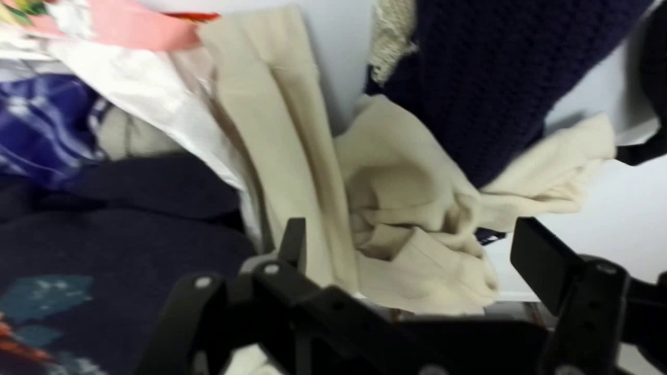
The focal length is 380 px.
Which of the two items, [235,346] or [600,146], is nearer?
[235,346]

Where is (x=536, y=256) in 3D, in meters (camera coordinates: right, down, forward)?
(0.074, 0.025, 0.141)

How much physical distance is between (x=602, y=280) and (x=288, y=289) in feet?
0.292

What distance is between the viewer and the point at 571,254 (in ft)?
0.419

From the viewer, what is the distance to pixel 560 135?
384 millimetres

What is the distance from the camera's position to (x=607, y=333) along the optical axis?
8.3cm

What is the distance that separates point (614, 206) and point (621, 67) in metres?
0.201

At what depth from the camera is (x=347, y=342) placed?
80 mm

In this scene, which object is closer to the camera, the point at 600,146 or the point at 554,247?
the point at 554,247

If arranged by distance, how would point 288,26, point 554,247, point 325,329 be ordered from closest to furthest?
point 325,329
point 554,247
point 288,26

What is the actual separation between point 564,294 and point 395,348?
0.260 feet

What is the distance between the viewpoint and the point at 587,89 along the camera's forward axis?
0.386 meters

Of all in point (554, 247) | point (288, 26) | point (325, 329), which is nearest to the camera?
point (325, 329)

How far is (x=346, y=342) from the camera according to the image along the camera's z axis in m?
0.081

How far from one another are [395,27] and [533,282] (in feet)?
0.850

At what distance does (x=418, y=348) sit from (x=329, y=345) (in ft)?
0.068

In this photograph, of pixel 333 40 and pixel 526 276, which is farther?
pixel 333 40

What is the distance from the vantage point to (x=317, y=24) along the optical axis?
1.136ft

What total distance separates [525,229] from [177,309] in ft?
0.412

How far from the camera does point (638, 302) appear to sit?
0.111 m

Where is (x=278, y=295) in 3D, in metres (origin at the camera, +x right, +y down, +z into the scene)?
(-0.015, 0.029, 0.103)

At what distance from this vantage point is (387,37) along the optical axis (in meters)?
0.339

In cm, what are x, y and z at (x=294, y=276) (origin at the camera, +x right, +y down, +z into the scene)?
(-1.2, 2.6, 11.2)
